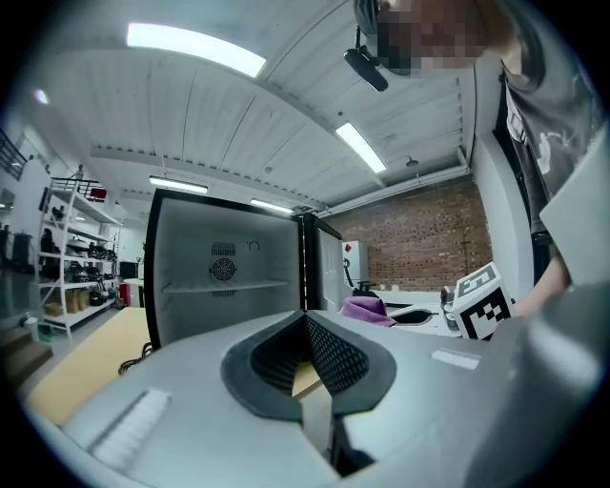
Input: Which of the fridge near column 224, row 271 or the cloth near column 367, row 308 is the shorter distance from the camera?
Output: the cloth
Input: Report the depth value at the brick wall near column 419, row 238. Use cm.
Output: Maybe 253.2 centimetres.
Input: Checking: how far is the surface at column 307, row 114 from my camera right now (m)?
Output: Roughly 1.321 metres from the viewpoint.
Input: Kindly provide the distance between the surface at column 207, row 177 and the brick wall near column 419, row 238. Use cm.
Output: Roughly 441.2 centimetres.
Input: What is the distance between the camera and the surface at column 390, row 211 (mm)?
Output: I'd estimate 3015 millimetres.
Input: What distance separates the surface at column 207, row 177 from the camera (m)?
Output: Estimated at 2.310 metres.
